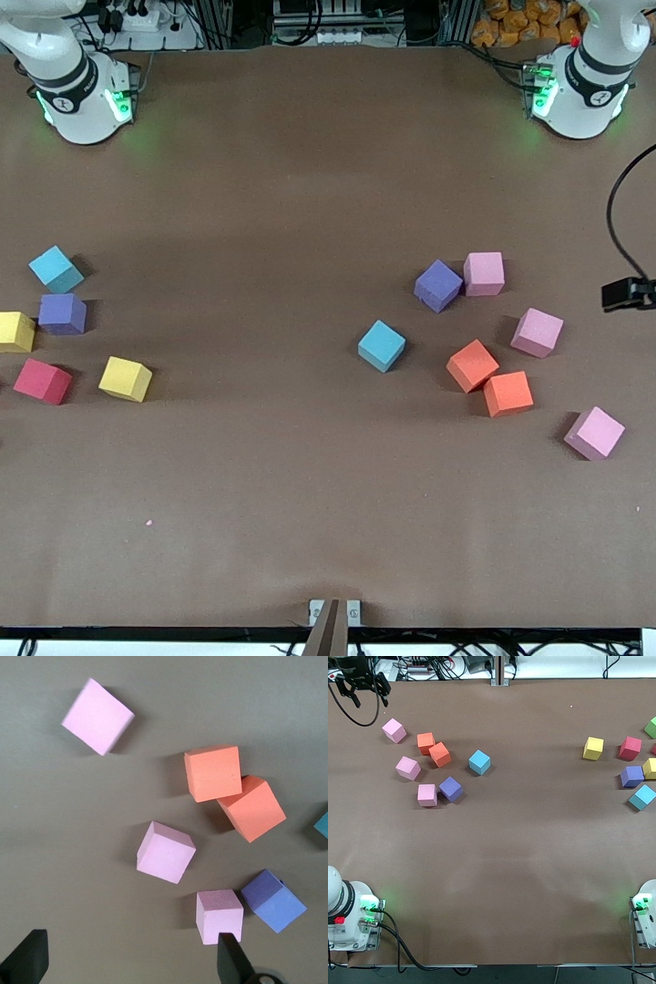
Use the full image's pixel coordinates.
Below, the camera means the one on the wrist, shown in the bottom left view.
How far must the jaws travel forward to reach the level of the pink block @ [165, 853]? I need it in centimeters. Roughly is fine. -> Close to 24 centimeters.
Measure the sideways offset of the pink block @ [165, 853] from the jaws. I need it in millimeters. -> It's 30 millimeters to the right.
